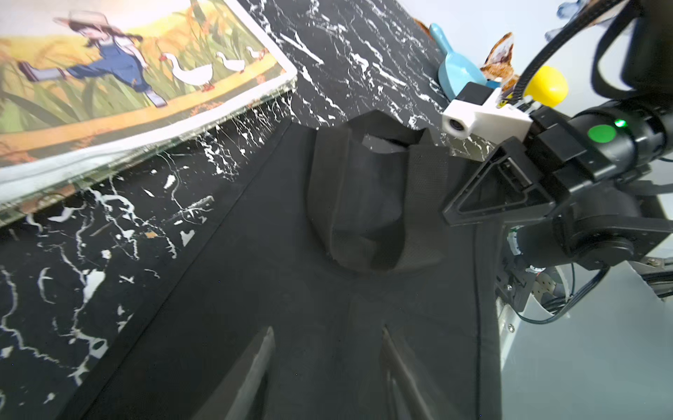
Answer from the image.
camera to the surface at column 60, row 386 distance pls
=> Approximately 0.163 m.
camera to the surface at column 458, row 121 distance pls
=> Approximately 0.243 m.
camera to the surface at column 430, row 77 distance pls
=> Approximately 0.494 m.
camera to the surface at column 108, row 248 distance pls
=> Approximately 0.200 m.
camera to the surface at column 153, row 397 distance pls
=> Approximately 0.176 m.
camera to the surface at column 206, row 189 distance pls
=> Approximately 0.247 m.
